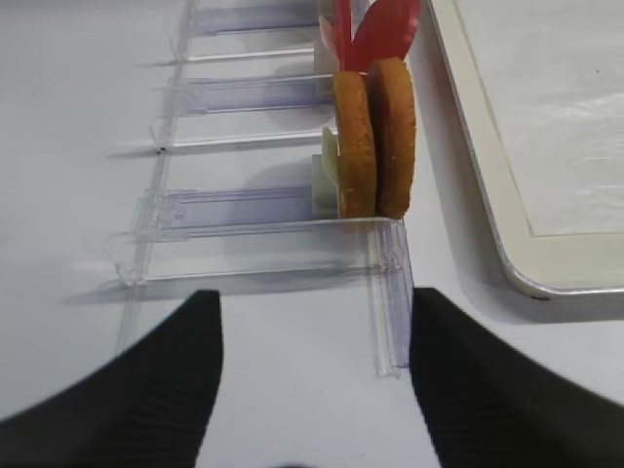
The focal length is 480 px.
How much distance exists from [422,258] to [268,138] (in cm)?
15.6

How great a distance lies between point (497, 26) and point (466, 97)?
0.325ft

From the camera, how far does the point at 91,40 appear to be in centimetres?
47.3

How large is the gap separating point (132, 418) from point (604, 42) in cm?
48.1

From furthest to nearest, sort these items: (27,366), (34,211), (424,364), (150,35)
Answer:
1. (150,35)
2. (34,211)
3. (27,366)
4. (424,364)

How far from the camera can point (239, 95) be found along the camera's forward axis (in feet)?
1.361

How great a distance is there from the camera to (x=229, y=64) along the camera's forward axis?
438mm

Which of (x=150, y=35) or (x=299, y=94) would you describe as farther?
(x=150, y=35)

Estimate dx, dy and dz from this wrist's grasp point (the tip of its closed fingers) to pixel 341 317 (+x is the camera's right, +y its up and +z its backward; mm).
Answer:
(17, -37, -174)

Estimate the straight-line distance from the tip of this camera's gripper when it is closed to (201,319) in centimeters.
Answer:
3.2

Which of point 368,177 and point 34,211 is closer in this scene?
point 368,177

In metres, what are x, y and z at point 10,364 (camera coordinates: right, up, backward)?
(-0.185, -0.093, -0.294)

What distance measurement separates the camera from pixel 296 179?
1.175 ft

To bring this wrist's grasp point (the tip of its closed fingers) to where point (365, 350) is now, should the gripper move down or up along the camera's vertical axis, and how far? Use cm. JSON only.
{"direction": "down", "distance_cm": 5.4}

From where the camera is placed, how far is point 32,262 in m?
0.334

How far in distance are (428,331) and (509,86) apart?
348 mm

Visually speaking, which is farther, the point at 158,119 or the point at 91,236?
the point at 158,119

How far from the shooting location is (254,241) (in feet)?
1.084

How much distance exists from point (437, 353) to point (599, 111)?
0.355 meters

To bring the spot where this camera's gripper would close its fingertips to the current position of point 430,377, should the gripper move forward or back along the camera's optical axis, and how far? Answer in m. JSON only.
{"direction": "back", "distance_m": 0.018}

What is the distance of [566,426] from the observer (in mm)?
60

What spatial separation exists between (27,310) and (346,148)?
23.3cm

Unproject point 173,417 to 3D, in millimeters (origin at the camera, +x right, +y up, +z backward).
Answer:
(-25, -36, -84)

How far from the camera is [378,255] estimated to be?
317 mm

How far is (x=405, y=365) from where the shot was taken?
10.89 inches

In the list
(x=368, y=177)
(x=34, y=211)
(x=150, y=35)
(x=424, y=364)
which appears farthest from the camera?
(x=150, y=35)

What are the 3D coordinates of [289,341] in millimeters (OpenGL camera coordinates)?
(-15, -78, -289)
